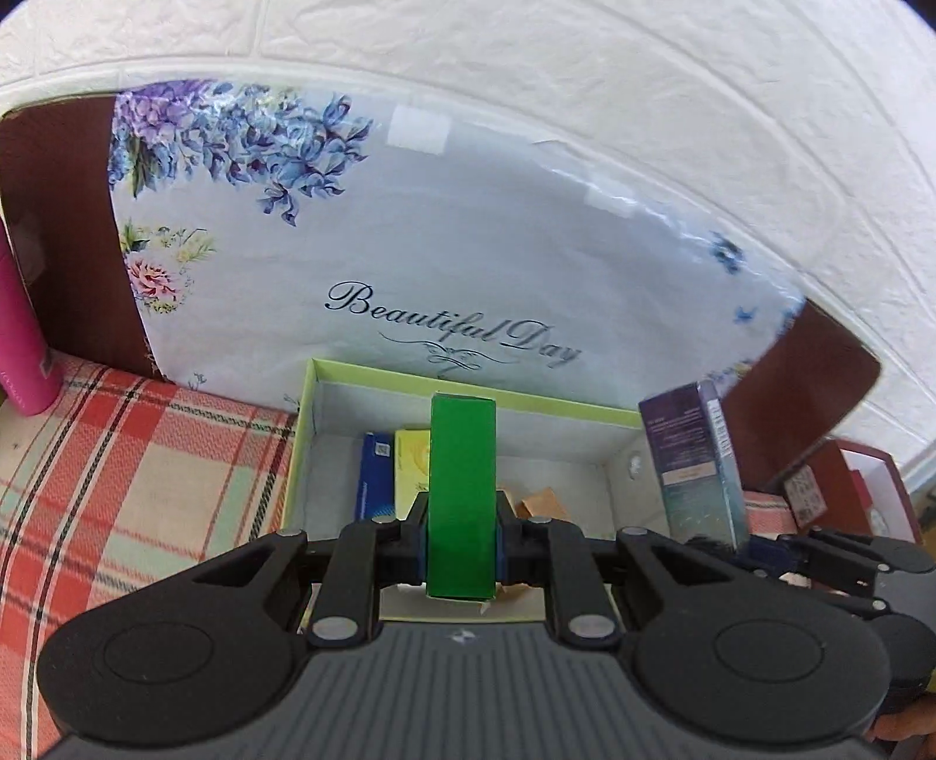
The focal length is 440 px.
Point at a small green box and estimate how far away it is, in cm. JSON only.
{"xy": [472, 545], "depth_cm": 10.8}
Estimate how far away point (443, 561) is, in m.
0.11
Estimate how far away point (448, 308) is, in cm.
26.8
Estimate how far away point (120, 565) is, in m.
0.22
